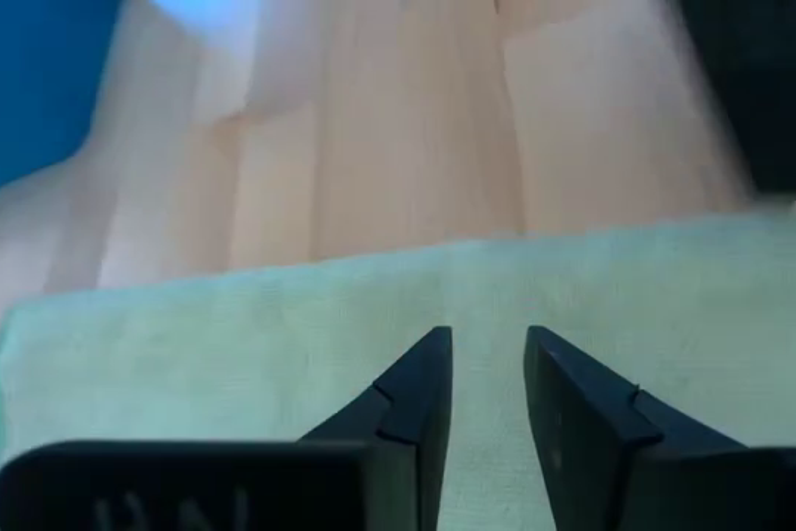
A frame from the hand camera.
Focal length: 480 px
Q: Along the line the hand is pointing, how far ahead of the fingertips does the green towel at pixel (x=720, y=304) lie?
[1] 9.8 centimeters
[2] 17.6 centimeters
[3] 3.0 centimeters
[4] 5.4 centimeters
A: [3]
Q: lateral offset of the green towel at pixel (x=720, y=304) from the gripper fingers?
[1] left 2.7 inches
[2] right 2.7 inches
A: [2]
